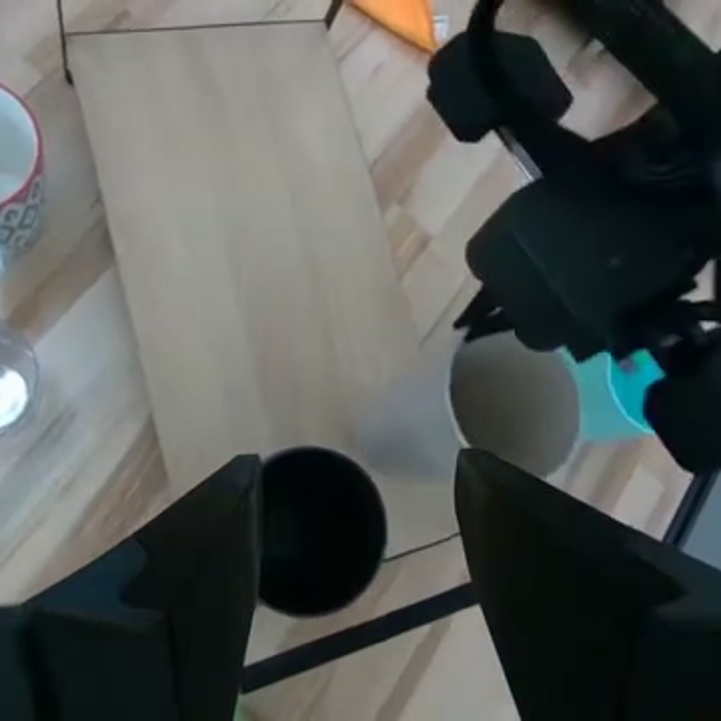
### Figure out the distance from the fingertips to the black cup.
22.4 cm.

